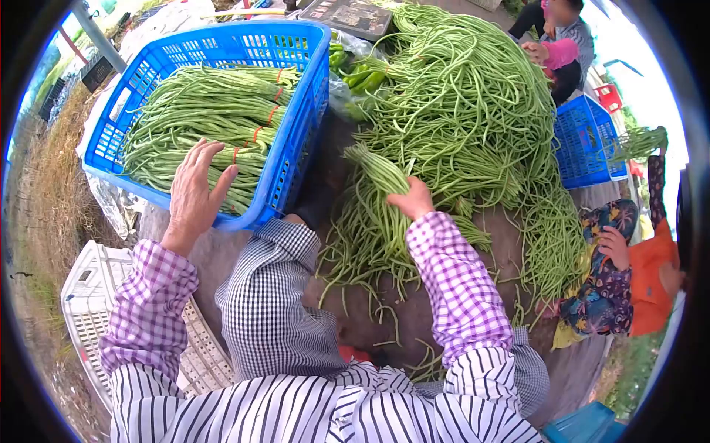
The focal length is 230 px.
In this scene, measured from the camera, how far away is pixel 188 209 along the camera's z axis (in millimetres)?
232

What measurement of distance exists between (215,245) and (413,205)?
0.545 meters

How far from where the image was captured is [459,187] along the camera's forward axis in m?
0.577

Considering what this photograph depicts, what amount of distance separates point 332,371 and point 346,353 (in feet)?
0.814

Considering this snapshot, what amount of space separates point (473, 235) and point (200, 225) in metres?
0.659

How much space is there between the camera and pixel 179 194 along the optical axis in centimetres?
23.1

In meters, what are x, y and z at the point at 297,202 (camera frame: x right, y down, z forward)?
(-0.118, -0.040, 0.512)

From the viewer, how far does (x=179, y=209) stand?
232mm

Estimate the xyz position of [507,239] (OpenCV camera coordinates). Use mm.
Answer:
(577, 72, 676)

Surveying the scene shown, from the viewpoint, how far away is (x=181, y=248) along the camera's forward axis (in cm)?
23.2

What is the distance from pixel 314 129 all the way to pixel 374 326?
548mm

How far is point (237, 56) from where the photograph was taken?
1.340 ft

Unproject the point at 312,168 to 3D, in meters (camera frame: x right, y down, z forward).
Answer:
(-0.089, -0.125, 0.545)

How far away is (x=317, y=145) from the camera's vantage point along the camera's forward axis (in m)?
0.543

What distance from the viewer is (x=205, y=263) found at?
0.558m

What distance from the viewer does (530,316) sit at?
2.406 ft
